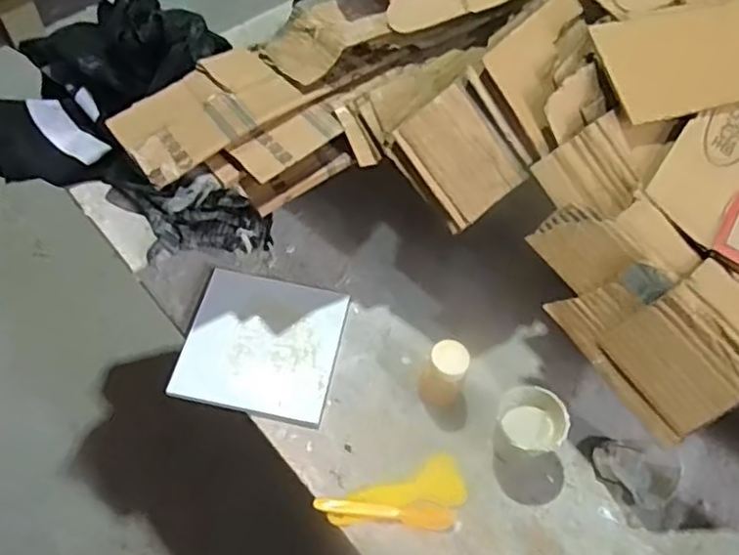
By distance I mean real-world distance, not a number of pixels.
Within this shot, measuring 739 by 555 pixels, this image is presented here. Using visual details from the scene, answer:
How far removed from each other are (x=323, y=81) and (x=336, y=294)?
230mm

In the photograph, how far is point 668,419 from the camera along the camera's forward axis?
53.4 cm

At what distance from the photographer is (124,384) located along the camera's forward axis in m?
1.443

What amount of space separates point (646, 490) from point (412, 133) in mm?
395

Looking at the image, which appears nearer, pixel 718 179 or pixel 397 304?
pixel 718 179

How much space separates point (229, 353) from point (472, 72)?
1.156ft

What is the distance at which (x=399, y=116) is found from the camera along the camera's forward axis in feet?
1.944

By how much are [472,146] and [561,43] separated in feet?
0.434

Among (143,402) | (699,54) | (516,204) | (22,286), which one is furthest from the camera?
(22,286)

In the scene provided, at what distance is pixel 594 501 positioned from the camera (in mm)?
612

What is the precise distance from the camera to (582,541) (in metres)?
0.590

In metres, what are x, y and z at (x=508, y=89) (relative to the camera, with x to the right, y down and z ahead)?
(0.121, -0.164, 0.570)

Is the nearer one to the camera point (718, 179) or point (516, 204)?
point (718, 179)

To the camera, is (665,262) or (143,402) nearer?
(665,262)

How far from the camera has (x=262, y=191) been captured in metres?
0.597

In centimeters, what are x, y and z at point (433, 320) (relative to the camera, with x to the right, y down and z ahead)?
(7.0, 4.7, 71.3)

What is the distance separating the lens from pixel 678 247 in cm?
53.1

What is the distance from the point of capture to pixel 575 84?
56.9cm

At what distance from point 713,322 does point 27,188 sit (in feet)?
5.681

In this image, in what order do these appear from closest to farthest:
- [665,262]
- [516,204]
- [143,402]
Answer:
[665,262]
[516,204]
[143,402]

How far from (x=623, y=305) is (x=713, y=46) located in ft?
0.867

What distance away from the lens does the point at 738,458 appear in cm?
65.8

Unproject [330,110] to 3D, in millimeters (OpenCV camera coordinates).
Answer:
(-35, -152, 596)
